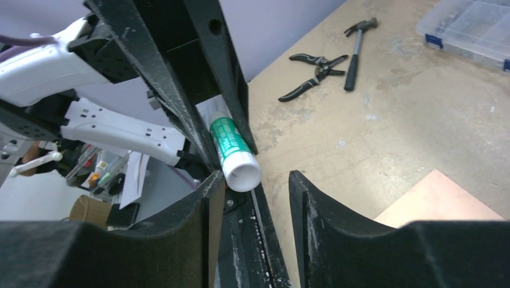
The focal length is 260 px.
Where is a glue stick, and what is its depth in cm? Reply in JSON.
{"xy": [239, 164], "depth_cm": 13.4}
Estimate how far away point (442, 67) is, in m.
0.414
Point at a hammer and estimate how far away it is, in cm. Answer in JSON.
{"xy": [360, 27], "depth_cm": 53.9}
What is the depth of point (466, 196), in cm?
32.6
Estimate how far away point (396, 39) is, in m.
0.491
